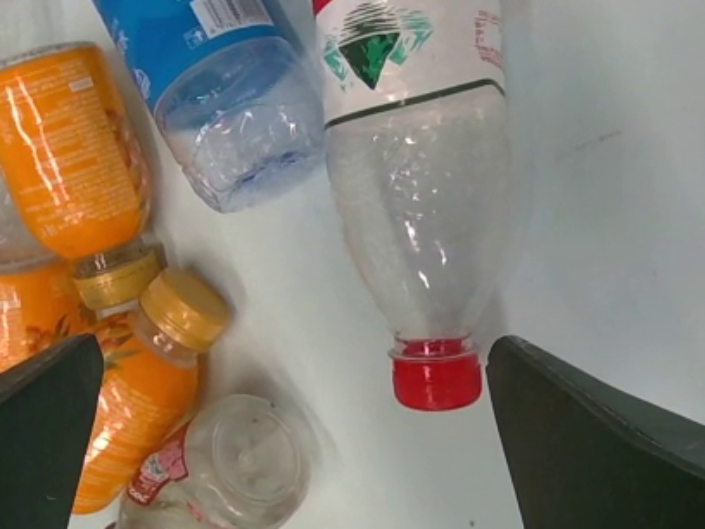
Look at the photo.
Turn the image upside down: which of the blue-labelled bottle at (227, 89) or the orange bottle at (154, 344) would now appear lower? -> the blue-labelled bottle
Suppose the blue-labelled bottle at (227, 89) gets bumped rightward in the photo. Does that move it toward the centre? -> yes
